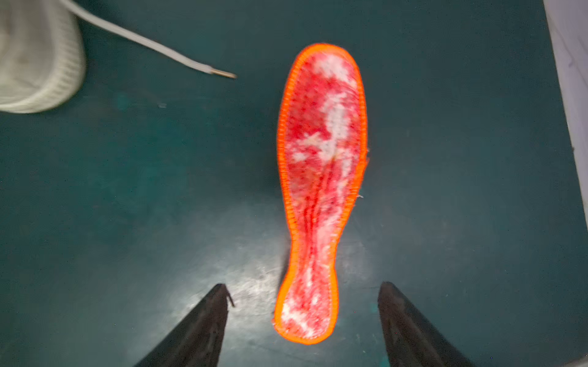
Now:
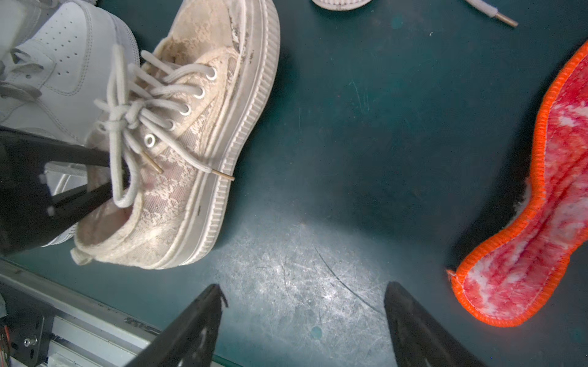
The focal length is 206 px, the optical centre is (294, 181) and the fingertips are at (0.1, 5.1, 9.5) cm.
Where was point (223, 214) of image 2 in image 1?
out of view
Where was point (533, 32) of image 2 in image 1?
[250, 79]
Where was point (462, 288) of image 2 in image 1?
[285, 330]
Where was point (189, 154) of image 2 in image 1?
out of view
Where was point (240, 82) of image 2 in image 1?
out of view
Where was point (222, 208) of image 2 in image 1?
out of view
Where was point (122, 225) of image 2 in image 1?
out of view
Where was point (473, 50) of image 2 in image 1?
[209, 108]
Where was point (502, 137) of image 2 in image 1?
[266, 184]
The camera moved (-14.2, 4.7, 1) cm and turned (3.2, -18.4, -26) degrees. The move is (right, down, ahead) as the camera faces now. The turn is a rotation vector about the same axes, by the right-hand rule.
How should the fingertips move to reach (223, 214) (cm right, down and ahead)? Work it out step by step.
Match in image 1: out of view, so can't triangulate
Estimated depth: about 18.8 cm
Right of the camera: about -6.5 cm
Down from the camera: about 2.8 cm
Offset = (right, down, depth) - fingertips = (-6.5, 2.8, 18.8) - (0.1, 5.1, 9.5) = (-6.6, -2.3, 9.3) cm
Between the fingers? no
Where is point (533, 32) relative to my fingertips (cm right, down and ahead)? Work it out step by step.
Match in image 1: (250, 79)
Lens distortion: small
Without the rotation = (250, 79) rotated by (-3.2, 18.4, 26) degrees = (361, 97)
Parallax in x = 361 - 533 = -172 px
Pixels from centre = 361 - 294 = 67 px
Depth = (focal length * move right - pixels from centre * move ahead) / parallax = (206 * (-14.2) - 67 * 1) / (-172) = (-2925.2 - 67) / (-172) = -2992.2 / (-172) = 17.4 cm
Right of the camera: about 20.3 cm
Down from the camera: about -11.8 cm
Offset = (right, down, depth) - fingertips = (20.3, -11.8, 17.4) - (0.1, 5.1, 9.5) = (20.2, -16.9, 7.9) cm
Between the fingers? no
